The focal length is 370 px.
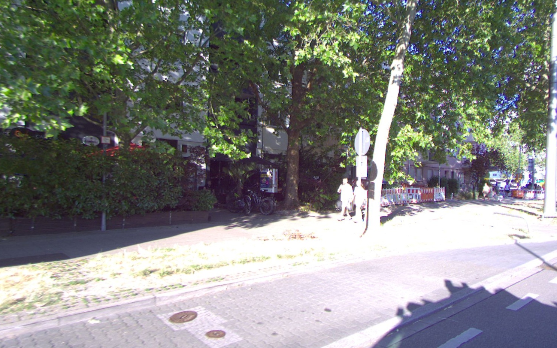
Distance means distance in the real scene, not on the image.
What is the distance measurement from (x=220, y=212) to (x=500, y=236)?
10.3m

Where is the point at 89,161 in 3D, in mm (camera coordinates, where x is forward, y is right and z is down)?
(9619, -4995, -316)

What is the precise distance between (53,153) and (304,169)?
12175 millimetres

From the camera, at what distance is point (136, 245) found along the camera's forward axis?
796 cm

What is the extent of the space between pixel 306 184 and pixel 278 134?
642cm

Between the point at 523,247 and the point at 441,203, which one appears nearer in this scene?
the point at 523,247

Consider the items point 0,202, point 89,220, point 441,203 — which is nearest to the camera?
point 0,202

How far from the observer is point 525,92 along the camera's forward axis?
26.6 metres

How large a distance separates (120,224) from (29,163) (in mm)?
2934

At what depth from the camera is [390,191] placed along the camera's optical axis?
21.8 meters

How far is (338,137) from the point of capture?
53.7 ft

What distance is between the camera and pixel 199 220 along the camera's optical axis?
1249 centimetres

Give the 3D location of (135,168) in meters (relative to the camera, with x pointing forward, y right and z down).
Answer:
(10.45, -4.10, -0.15)

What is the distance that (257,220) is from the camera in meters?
13.6

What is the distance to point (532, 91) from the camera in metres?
22.6

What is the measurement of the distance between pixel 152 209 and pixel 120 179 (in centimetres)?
142

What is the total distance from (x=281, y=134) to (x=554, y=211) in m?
14.5

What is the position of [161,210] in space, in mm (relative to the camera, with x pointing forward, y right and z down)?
(11630, -3734, 1115)

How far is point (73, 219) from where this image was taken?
9746mm

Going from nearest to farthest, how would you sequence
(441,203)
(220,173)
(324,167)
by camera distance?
(324,167) → (220,173) → (441,203)

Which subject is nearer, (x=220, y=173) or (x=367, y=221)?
(x=367, y=221)

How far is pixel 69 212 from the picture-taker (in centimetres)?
949

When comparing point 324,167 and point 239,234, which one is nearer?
point 239,234
